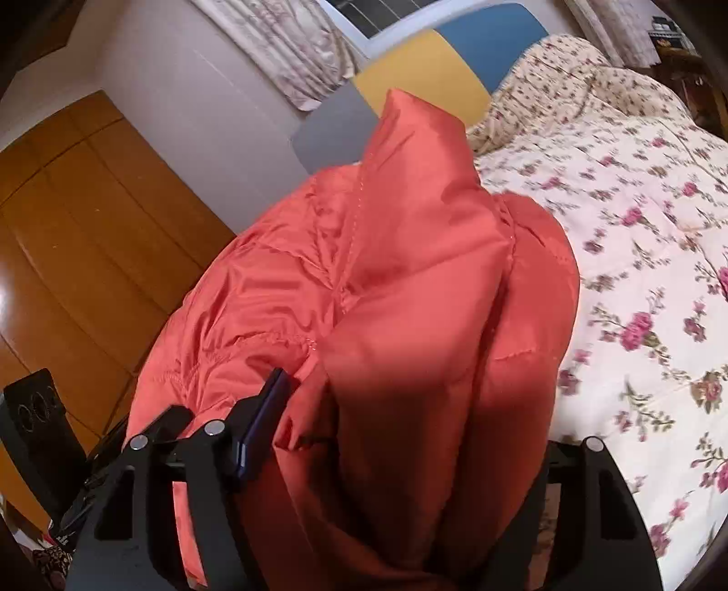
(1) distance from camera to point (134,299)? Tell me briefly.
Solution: From the viewpoint of this photo, point (134,299) is 1.049 m away.
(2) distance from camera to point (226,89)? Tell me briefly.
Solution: From the viewpoint of this photo, point (226,89) is 0.983 m away.
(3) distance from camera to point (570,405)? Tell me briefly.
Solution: From the viewpoint of this photo, point (570,405) is 0.115 m away.
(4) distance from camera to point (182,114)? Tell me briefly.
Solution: From the viewpoint of this photo, point (182,114) is 1.076 m away.
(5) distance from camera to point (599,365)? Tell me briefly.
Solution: From the viewpoint of this photo, point (599,365) is 0.115 m away.
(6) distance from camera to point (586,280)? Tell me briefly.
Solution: From the viewpoint of this photo, point (586,280) is 0.154 m away.
